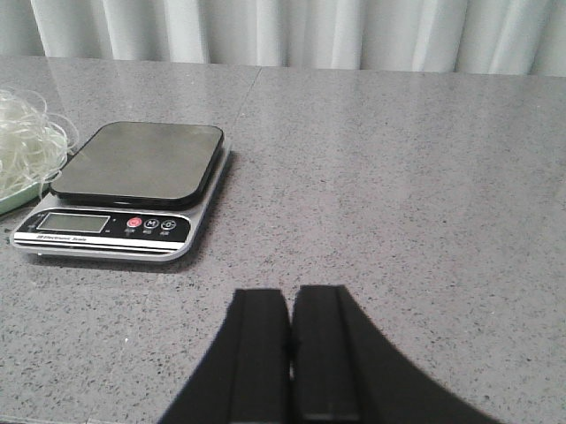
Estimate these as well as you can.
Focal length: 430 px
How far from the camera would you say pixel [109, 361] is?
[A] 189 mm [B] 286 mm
[B]
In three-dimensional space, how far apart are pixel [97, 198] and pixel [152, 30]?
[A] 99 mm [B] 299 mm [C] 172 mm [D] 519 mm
[D]
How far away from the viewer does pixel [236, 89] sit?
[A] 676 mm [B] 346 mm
[A]
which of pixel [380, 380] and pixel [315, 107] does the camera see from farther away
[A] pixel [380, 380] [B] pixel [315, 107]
[B]
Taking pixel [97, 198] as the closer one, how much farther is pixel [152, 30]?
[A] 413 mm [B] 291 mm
[A]
